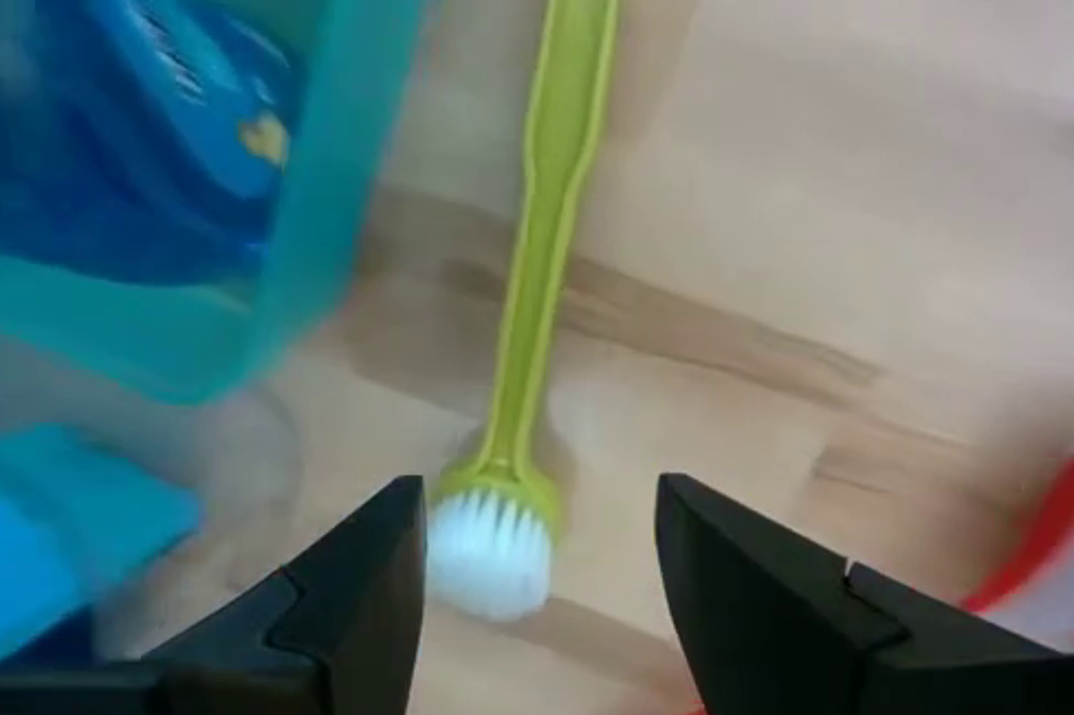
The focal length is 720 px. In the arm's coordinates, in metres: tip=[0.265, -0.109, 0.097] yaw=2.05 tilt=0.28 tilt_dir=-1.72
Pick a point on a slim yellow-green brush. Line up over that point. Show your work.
Slim yellow-green brush: at (527, 331)
Where the gripper would land: (608, 386)
Offset right in the image ~ -0.020 m
Offset up in the image ~ 0.017 m
Image right, in the arm's axes = (cos(yaw), sin(yaw)) = (cos(2.05), sin(2.05)) = (-0.461, 0.887)
Image up, in the arm's axes = (-sin(yaw), cos(yaw)) = (-0.887, -0.461)
Move = offset right * image right + offset up * image up = -0.020 * (-0.461, 0.887) + 0.017 * (-0.887, -0.461) = (-0.006, -0.026) m
Goal = tip + move = (0.265, -0.109) + (-0.006, -0.026) = (0.259, -0.135) m
Distance to move = sqrt((-0.006)**2 + (-0.026)**2) = 0.027 m
Lined up already (within 0.02 m)? 0.027 >= 0.02, so no
